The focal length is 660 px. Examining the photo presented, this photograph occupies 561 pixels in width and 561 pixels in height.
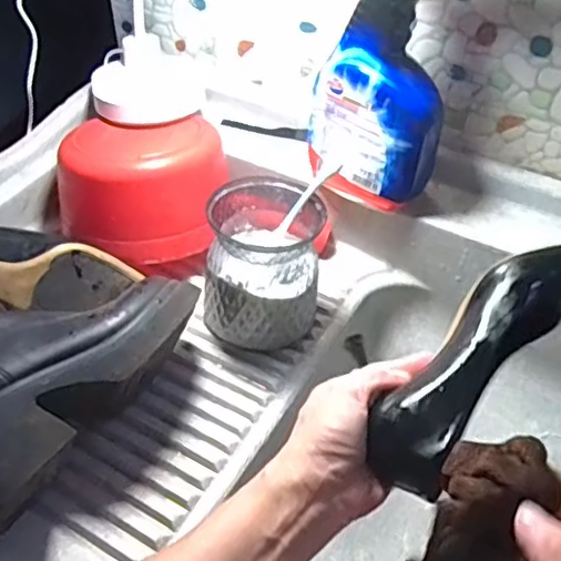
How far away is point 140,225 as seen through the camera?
608mm

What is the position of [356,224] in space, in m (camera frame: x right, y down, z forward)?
(0.080, -0.059, 0.694)

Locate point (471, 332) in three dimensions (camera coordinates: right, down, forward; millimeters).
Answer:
(127, 34, 442)

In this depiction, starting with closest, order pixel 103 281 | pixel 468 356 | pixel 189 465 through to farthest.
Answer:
pixel 468 356 → pixel 189 465 → pixel 103 281

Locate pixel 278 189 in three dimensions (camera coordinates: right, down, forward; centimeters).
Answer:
(-0.2, -8.1, 58.5)

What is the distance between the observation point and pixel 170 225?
61.3cm

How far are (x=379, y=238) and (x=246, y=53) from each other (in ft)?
0.82

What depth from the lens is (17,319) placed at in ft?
1.54

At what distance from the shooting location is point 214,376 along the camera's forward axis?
22.35 inches

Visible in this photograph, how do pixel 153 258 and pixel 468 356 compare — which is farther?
pixel 153 258

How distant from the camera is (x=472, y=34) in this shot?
584mm

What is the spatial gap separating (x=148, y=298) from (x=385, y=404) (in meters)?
0.19

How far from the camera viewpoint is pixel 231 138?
73.0 centimetres

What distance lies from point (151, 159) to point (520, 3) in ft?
1.13

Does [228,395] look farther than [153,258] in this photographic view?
No

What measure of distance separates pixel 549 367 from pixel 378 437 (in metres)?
0.33

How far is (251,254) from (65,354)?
0.17 metres

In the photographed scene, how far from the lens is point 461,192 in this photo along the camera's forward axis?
66.4 centimetres

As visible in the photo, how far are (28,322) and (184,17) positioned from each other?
0.41m

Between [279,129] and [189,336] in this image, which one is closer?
[189,336]

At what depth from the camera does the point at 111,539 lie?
45.9cm

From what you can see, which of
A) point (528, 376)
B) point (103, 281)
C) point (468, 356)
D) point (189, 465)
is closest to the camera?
point (468, 356)

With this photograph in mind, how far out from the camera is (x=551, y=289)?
1.519 ft
